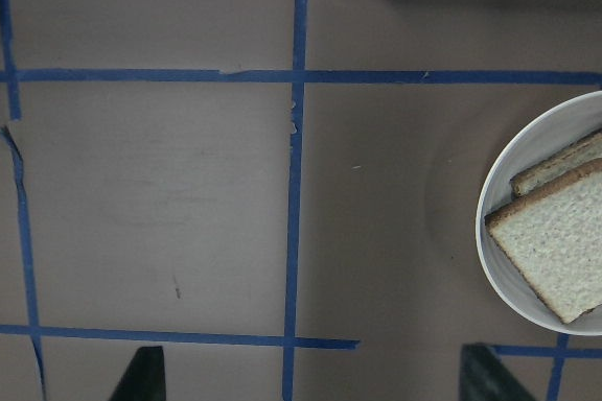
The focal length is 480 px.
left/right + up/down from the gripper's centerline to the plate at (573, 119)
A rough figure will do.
Right by 21cm / up by 8cm
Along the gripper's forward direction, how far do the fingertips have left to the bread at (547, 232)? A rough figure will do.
Around 21cm
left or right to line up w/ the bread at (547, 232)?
Right
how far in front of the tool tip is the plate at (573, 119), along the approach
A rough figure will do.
Around 21cm
